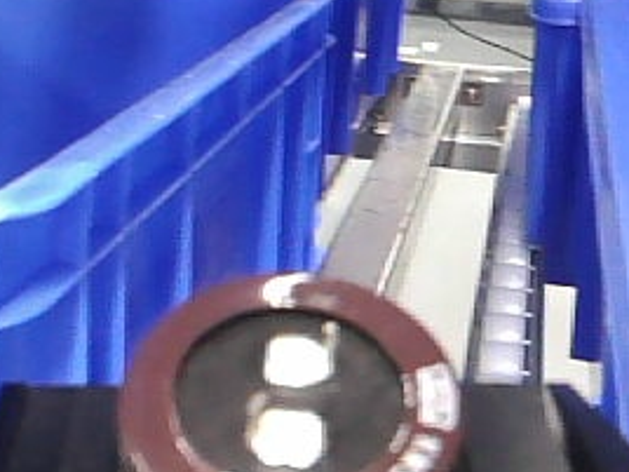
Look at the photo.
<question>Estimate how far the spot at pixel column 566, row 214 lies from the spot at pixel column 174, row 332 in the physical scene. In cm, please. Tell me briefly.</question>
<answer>Approximately 59.2 cm.</answer>
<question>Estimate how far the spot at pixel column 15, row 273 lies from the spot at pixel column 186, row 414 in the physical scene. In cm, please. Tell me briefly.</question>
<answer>Approximately 19.6 cm.</answer>
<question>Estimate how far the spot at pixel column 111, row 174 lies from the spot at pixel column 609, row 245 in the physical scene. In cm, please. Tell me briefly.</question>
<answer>Approximately 13.3 cm.</answer>
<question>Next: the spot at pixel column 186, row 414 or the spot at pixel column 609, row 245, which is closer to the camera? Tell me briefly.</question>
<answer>The spot at pixel column 186, row 414 is nearer.</answer>
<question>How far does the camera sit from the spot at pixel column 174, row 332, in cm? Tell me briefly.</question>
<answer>About 10.2 cm.</answer>
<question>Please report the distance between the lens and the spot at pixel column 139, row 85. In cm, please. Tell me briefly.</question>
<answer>Approximately 66.3 cm.</answer>
